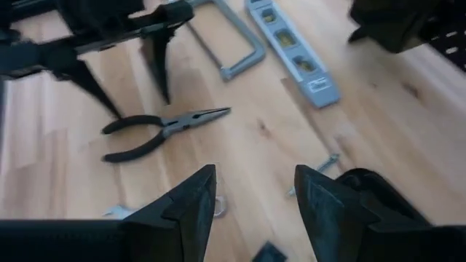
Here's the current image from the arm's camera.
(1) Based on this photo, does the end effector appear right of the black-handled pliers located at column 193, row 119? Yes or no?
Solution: yes
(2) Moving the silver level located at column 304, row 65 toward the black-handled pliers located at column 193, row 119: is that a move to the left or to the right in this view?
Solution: left
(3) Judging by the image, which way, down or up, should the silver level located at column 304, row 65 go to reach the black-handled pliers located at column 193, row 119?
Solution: down
